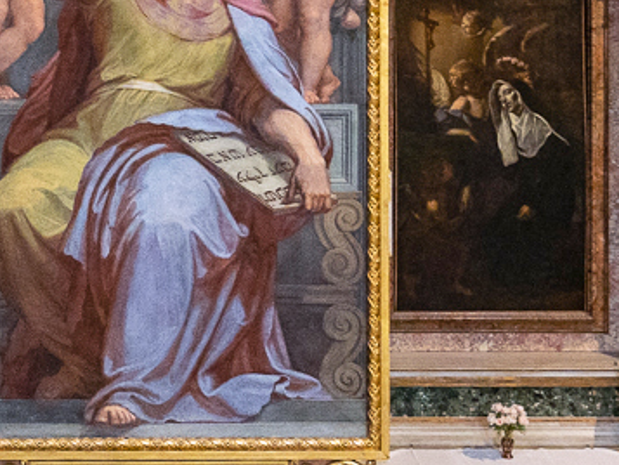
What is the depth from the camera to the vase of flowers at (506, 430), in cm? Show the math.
Opposite edges: (508, 404), (508, 459)
Physical span across the line of sight ~ 37.3 cm
Span in the image = 459 - 404 = 55 px
Focal length ~ 1450 px
Distance from the camera = focal length * physical span / span in the image = 1450 * 37.3 / 55 = 983.4 cm
